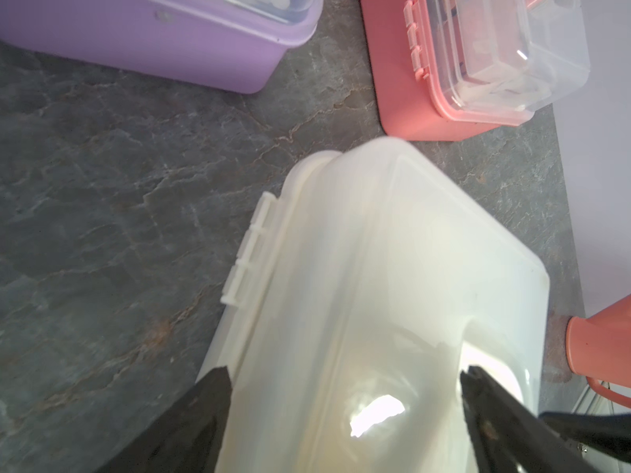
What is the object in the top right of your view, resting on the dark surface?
It is a reddish-pink plastic box with a clear lid.
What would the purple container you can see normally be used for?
It is normally used for storing and carrying small items.
How far does the camera sit from the surface at x=595, y=81? I need it in mm.
446 millimeters
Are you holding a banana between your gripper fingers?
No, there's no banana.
Estimate the distance from the camera to the surface at x=218, y=247. I need it in mm.
182 millimeters
